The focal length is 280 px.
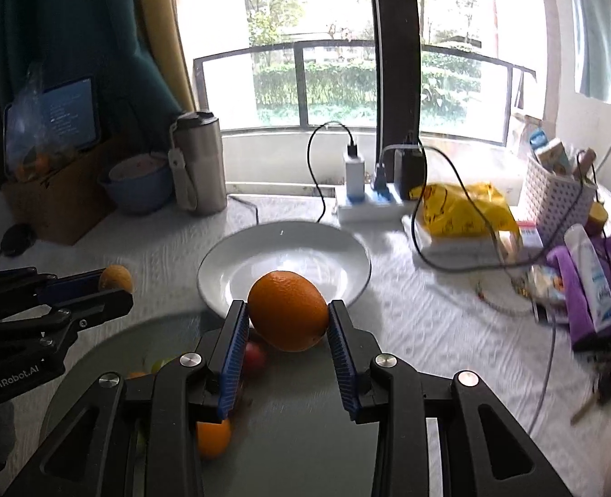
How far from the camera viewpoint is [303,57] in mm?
1515

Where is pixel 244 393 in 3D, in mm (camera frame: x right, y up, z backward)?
(-47, -116, -199)

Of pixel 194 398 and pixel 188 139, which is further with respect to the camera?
pixel 188 139

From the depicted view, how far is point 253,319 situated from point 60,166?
0.490m

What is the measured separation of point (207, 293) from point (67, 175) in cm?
36.0

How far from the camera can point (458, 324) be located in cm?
23.7

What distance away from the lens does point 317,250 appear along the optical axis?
338 millimetres

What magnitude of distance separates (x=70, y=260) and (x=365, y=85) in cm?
183.7

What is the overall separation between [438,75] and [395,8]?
60.21 inches

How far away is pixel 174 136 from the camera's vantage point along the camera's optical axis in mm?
348

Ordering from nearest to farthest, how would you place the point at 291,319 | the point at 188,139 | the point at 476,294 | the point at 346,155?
the point at 291,319
the point at 476,294
the point at 188,139
the point at 346,155

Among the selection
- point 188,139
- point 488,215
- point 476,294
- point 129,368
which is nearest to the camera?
point 129,368

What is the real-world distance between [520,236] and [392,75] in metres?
0.311

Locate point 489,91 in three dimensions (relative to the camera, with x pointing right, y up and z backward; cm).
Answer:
(128.1, 103.1, -137.7)

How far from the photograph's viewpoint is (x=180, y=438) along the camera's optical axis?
48 millimetres

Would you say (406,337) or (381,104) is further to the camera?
(381,104)

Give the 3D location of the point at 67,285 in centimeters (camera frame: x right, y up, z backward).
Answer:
(-15.5, -2.7, -13.3)

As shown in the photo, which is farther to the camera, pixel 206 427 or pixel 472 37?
pixel 472 37

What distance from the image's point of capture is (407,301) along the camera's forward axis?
0.271 metres

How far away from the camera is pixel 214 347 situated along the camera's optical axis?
8.6 centimetres

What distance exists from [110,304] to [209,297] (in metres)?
0.120

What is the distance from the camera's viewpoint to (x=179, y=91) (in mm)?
383

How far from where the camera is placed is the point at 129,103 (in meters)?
0.461
